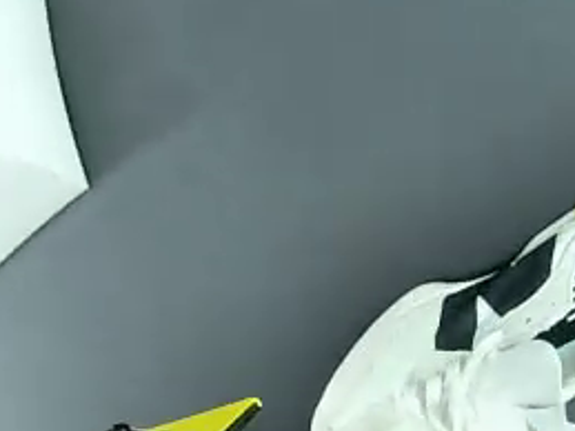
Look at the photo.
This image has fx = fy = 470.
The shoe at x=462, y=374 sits 23 cm from the camera.
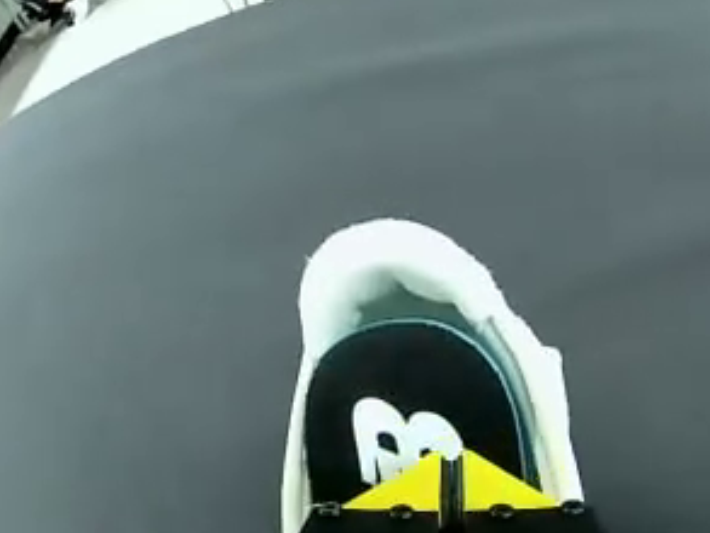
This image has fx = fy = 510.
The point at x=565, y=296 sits 21 cm from the camera.
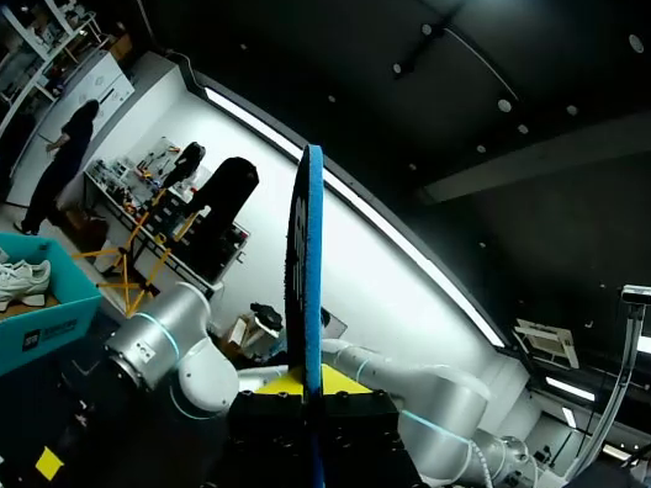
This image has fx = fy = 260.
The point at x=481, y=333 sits 391 cm from the camera.
